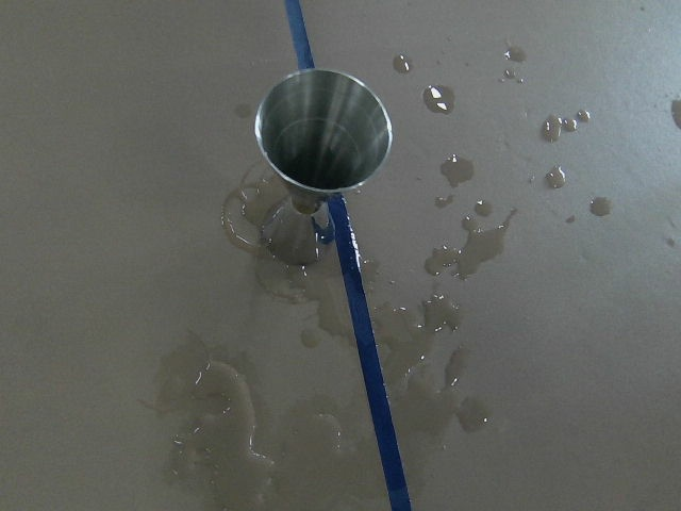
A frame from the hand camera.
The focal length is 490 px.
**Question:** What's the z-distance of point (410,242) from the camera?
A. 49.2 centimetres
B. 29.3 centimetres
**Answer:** B. 29.3 centimetres

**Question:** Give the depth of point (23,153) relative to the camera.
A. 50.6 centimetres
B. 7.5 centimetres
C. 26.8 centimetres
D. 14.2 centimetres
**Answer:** C. 26.8 centimetres

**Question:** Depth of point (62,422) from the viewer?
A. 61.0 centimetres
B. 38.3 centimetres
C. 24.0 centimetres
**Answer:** C. 24.0 centimetres

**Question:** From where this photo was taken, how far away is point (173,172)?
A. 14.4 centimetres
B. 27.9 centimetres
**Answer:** B. 27.9 centimetres

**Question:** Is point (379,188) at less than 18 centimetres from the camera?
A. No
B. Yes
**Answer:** A. No

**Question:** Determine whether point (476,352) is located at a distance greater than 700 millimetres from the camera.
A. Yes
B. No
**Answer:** B. No

